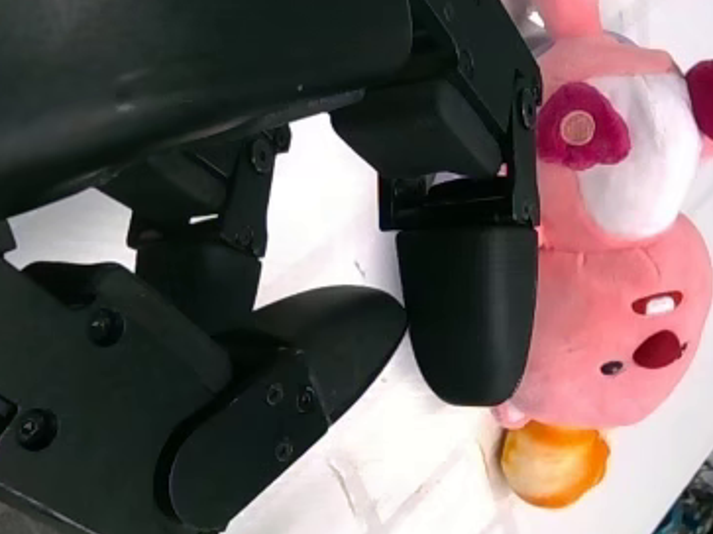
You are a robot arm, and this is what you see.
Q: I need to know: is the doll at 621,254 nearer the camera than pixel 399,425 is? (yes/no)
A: yes
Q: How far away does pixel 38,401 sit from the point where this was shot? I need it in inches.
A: 3.2 inches
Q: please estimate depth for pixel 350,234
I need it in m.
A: 0.329 metres
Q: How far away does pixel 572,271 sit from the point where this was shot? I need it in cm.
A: 32.8 centimetres
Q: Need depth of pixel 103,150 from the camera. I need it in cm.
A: 7.0 centimetres
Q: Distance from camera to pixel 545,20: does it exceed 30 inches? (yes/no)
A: no
